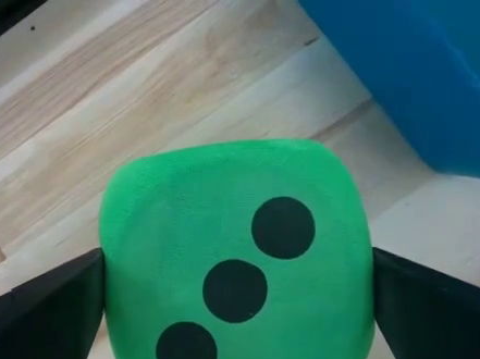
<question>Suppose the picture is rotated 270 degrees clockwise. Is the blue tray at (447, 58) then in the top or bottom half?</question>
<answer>top</answer>
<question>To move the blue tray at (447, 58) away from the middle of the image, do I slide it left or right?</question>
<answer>right</answer>
